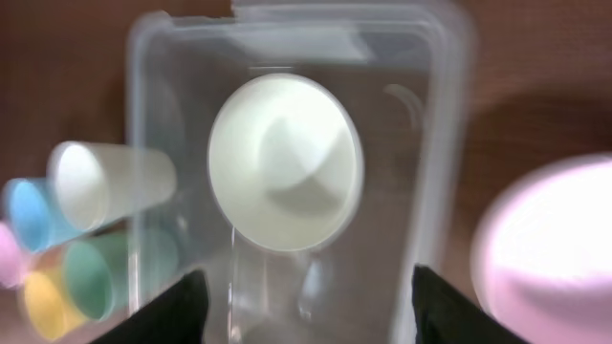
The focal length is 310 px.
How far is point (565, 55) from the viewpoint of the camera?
0.18 meters

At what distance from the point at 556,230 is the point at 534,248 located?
17mm

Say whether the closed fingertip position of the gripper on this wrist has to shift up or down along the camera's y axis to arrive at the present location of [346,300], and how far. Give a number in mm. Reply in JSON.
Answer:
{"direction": "down", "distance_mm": 72}

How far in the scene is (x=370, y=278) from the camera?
9.62 inches

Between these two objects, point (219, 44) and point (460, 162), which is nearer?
point (460, 162)

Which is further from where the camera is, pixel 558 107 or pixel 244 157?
pixel 244 157

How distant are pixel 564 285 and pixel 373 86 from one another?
17.5cm

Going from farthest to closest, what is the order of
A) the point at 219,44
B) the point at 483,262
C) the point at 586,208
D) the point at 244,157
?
the point at 219,44
the point at 244,157
the point at 483,262
the point at 586,208

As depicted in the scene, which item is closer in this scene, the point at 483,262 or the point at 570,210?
the point at 570,210

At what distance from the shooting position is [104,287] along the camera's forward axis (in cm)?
29.6

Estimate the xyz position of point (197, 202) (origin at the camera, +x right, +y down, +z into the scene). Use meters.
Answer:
(-0.109, 0.032, 0.318)

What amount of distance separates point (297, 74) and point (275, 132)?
53 millimetres

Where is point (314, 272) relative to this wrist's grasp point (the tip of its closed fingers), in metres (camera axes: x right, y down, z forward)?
(0.010, 0.053, 0.172)

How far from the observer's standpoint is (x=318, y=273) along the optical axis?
0.26 m

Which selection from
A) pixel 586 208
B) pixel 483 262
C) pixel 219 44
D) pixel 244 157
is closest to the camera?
pixel 586 208

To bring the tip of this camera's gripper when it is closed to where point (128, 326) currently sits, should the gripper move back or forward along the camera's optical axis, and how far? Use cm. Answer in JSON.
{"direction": "back", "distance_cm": 3.4}

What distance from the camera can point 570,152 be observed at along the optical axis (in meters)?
0.18

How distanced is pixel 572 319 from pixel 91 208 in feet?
1.20

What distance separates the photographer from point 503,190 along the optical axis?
0.20 m

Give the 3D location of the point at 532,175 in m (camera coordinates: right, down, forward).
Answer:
(0.141, 0.003, 0.190)

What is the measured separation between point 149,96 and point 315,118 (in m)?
0.21

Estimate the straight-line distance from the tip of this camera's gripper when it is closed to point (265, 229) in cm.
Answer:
12.9

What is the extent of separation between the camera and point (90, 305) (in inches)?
11.43

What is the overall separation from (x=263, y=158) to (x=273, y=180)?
0.02 m

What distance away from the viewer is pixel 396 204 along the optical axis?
0.23m

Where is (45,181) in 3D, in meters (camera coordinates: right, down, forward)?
(-0.259, 0.010, 0.308)

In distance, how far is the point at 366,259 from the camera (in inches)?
9.59
